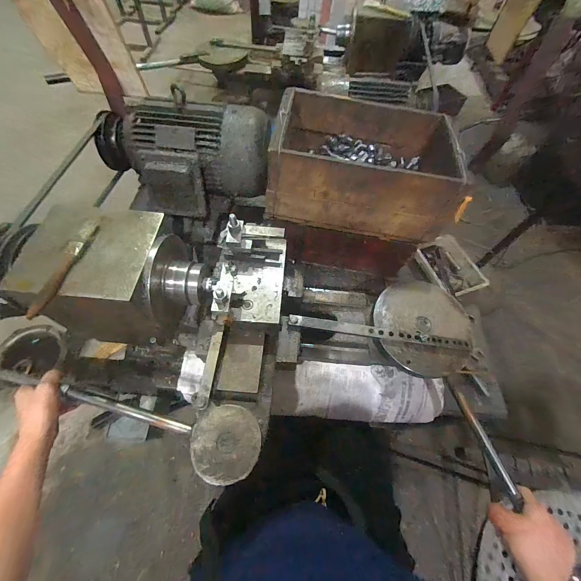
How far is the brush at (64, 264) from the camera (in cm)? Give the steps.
Edges: (94, 220), (28, 320)
Real size across the view ≈ 16.5 cm
Apparent size = √((94 − 28)² + (320 − 220)²) = 120 px
Focal length ≈ 280 px
Distance = focal length × real size / apparent size = 280 × 16.5 / 120 = 38.5 cm
